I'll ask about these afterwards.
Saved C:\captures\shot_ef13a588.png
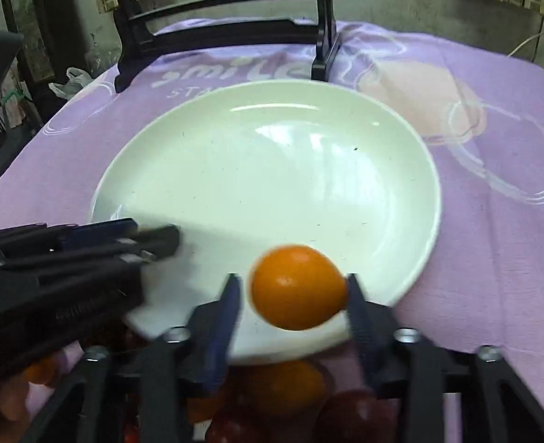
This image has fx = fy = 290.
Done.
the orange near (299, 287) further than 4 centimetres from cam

yes

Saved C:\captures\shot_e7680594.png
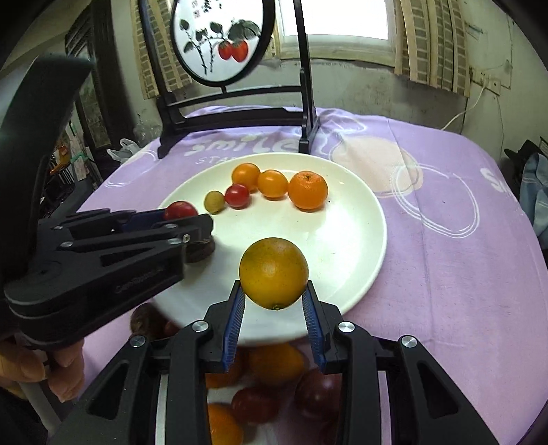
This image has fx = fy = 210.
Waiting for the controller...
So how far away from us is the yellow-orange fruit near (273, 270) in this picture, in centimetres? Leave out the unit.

9.9

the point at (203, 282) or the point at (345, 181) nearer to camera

point at (203, 282)

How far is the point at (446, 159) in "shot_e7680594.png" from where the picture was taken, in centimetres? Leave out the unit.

28.2

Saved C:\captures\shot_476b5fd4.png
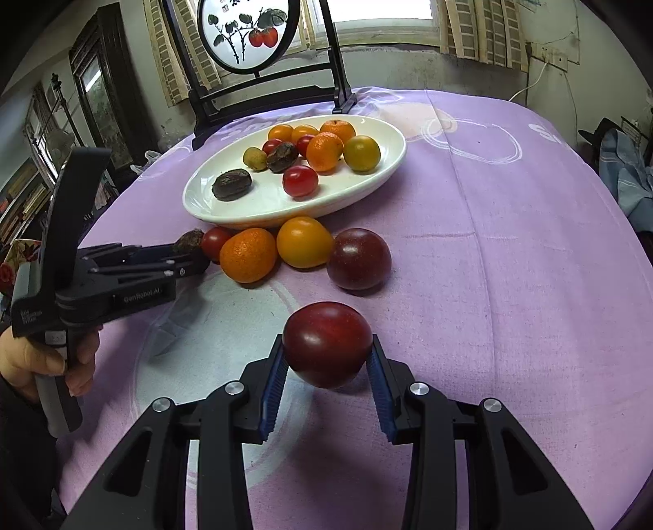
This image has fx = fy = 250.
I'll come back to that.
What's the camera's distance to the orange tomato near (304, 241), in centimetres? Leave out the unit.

16.8

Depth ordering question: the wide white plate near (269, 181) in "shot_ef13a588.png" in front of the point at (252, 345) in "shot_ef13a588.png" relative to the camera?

no

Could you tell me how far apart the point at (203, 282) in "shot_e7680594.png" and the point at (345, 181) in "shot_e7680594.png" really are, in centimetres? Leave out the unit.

19.5

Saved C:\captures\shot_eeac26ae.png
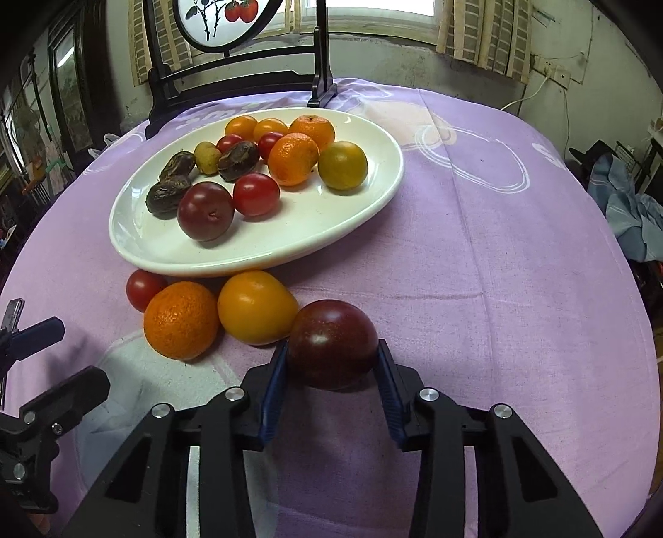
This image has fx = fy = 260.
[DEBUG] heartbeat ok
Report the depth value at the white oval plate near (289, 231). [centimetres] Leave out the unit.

16.5

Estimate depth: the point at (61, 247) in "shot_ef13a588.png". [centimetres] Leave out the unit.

13.1

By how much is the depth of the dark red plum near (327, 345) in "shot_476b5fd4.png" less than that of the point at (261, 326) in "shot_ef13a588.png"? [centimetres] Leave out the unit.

5.2

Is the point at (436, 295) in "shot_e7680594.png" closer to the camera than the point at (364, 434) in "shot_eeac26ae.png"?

no

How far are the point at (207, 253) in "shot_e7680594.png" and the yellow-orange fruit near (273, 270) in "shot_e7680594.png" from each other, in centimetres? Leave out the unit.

12.5

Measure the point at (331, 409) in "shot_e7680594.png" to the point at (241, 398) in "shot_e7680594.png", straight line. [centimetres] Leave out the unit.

5.9

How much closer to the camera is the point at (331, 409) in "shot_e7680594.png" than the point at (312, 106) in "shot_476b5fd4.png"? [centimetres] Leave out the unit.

35.2

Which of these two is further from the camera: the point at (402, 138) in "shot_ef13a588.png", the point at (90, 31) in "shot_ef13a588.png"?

point at (90, 31) in "shot_ef13a588.png"

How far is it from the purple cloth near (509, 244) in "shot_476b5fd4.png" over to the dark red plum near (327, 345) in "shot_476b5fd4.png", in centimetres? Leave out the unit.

16.7

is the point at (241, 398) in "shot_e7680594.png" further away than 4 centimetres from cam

yes

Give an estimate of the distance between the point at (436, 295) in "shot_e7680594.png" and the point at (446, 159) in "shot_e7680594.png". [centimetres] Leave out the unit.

27.6

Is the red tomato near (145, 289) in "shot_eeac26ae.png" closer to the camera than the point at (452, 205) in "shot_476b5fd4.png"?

yes

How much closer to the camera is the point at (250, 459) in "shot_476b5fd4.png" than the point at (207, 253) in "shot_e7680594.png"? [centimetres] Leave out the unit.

9.5

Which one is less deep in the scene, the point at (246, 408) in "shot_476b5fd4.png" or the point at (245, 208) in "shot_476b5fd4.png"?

point at (246, 408) in "shot_476b5fd4.png"

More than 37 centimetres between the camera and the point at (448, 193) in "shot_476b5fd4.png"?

no

